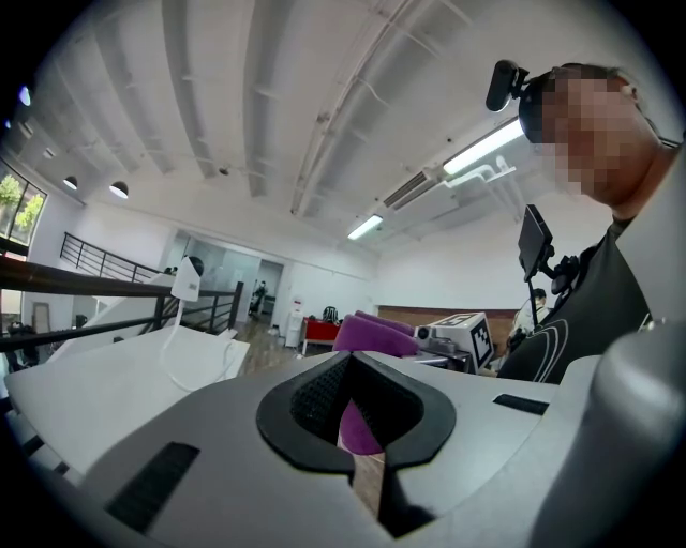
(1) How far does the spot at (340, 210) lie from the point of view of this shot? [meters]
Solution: 4.111 meters.
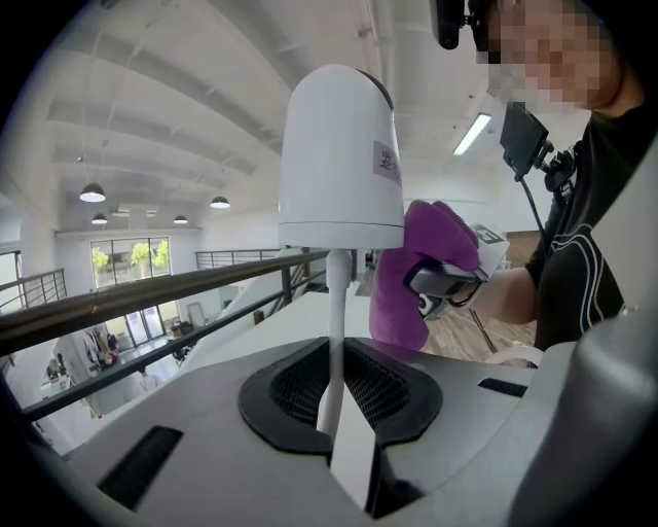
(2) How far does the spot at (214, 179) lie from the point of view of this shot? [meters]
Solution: 4.527 meters.
